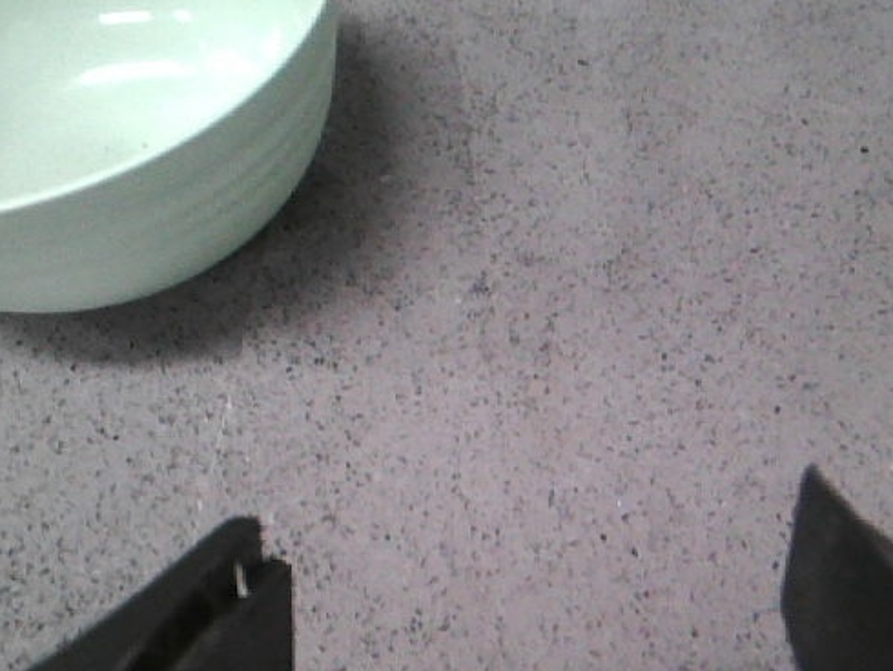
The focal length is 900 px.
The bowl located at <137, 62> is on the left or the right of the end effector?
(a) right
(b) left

b

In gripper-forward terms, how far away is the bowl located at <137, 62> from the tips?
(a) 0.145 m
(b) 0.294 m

b

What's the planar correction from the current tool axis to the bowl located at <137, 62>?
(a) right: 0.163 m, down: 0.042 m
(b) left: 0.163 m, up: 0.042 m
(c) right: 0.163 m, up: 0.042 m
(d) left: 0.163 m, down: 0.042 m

b

